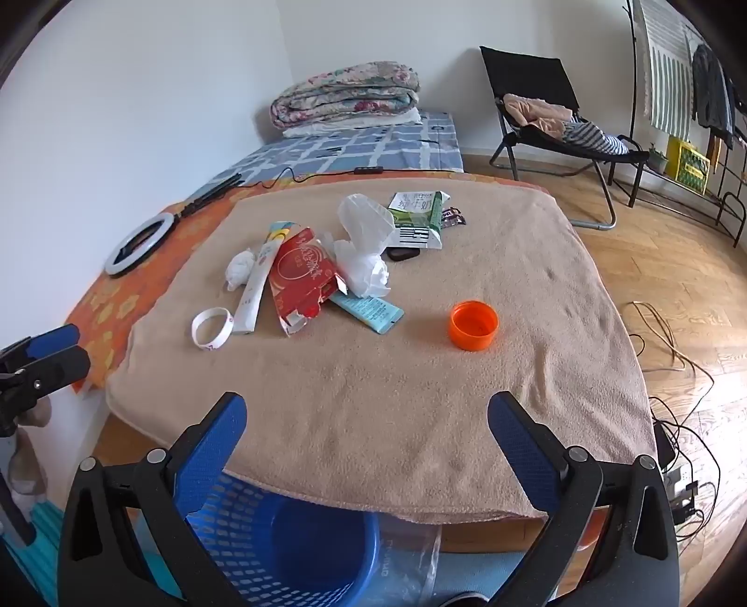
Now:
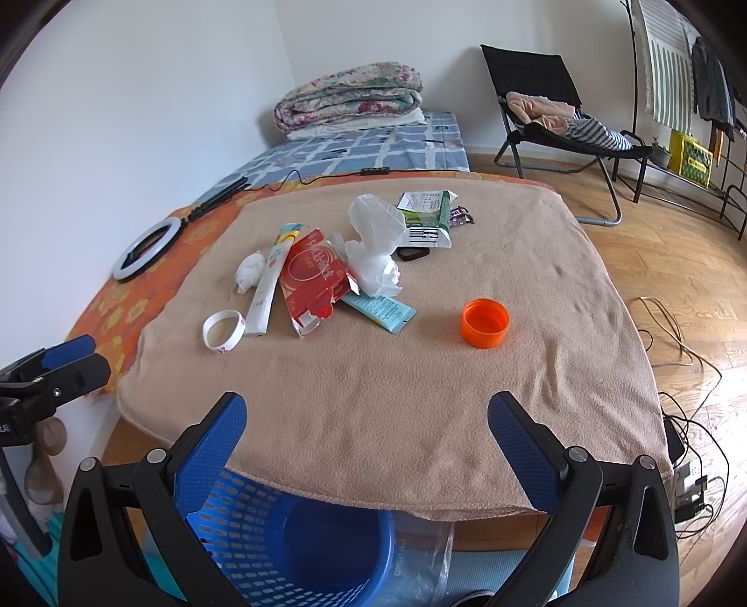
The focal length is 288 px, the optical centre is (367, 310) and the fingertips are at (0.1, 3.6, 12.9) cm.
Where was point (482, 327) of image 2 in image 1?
[471, 330]
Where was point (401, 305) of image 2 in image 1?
[390, 305]
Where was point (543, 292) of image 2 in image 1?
[534, 295]
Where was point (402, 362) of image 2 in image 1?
[388, 363]
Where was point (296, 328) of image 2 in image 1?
[283, 327]
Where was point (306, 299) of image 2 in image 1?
[295, 298]
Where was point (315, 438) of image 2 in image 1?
[300, 438]
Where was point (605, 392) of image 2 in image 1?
[595, 398]
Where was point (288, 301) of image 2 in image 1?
[277, 299]
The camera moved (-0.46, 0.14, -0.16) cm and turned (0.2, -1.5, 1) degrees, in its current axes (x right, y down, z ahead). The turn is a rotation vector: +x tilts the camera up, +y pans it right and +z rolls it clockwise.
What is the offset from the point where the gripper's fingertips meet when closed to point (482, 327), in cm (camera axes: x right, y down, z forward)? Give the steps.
In image 1: (471, 330)
Lens distortion: small
Corrected for the turn = (471, 330) rotated by (-0.2, 1.5, -1) degrees = (480, 329)
Parallax in x = 480 − 482 = -2 px, too small to triangulate
Depth ≈ 27.0 cm
Right of the camera ≈ 11.4 cm
Down from the camera ≈ 1.7 cm
From the fingertips = (right, down, depth) − fingertips = (11.4, 1.7, 27.0) − (0.1, 3.6, 12.9) = (11.3, -1.9, 14.1) cm
Is that point where the fingertips would close? no
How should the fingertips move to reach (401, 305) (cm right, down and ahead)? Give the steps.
In image 1: (390, 305)
Lens distortion: small
Corrected for the turn = (390, 305) rotated by (-0.2, 1.5, -1) degrees = (398, 306)
Parallax in x = 398 − 401 = -3 px, too small to triangulate
Depth ≈ 30.4 cm
Right of the camera = (x − centre x) × depth / focal length = (401 − 367) × 30.4 / 288 = 3.6 cm
Down from the camera = (y − centre y) × depth / focal length = (305 − 310) × 30.4 / 288 = -0.5 cm
From the fingertips = (right, down, depth) − fingertips = (3.6, -0.5, 30.4) − (0.1, 3.6, 12.9) = (3.5, -4.1, 17.5) cm
Is that point where the fingertips would close? no
